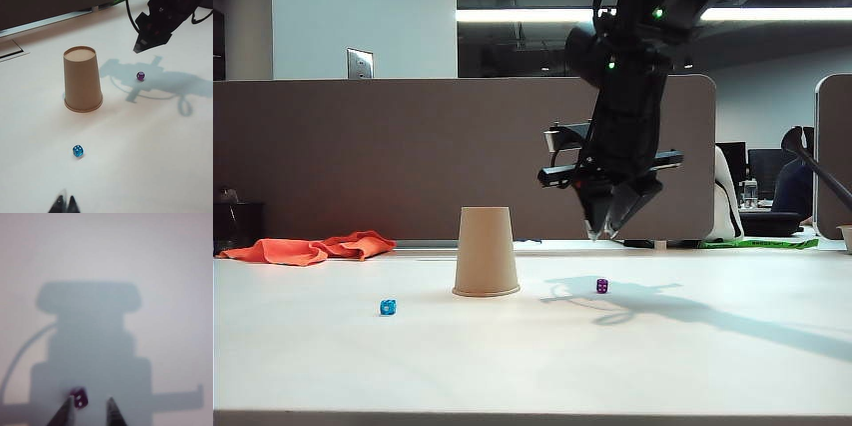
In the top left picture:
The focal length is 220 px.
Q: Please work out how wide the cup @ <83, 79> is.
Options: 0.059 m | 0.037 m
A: 0.059 m
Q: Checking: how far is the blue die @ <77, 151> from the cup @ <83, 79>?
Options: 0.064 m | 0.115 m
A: 0.115 m
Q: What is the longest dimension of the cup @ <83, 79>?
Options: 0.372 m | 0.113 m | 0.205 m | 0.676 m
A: 0.113 m
